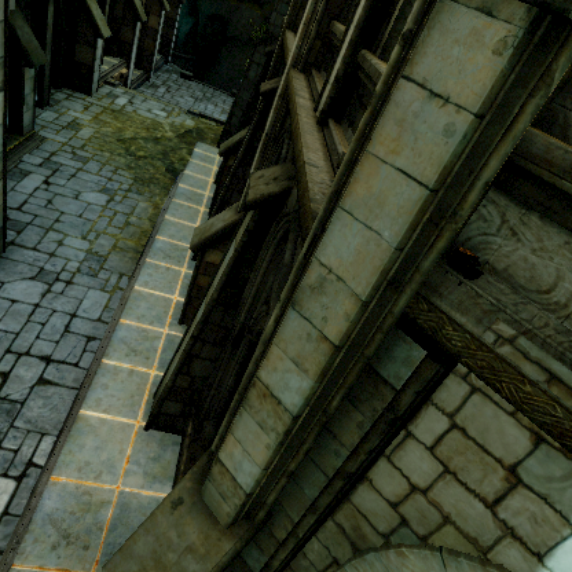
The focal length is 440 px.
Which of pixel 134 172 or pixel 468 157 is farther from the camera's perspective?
pixel 134 172

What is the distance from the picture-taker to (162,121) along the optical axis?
744 inches

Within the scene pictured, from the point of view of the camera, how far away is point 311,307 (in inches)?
100

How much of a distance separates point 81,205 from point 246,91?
7.81 metres

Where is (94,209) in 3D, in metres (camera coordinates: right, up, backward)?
(-5.28, 2.13, -12.13)

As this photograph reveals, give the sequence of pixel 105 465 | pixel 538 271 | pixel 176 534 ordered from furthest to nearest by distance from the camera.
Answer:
pixel 105 465, pixel 176 534, pixel 538 271

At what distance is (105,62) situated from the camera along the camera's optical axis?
70.1 feet

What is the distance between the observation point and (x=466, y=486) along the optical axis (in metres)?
2.55

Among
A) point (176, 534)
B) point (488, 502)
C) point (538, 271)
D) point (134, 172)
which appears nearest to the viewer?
point (538, 271)

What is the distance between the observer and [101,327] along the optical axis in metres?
9.06

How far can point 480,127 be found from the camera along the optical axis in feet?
5.86

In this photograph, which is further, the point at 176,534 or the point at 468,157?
the point at 176,534

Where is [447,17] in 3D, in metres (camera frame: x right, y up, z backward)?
(0.64, 1.07, -1.72)

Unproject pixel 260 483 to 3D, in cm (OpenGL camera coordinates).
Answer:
(-19, -149, -337)

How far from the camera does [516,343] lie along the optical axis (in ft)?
7.18

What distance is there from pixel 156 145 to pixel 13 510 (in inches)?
528

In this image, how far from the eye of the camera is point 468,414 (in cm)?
245

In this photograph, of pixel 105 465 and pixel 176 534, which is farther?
pixel 105 465

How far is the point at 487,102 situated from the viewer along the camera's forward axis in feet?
5.67

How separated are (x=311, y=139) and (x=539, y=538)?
3.34m

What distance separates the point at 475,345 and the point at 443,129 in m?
1.13

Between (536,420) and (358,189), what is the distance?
57.2 inches

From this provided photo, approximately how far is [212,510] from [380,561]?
4.82 feet
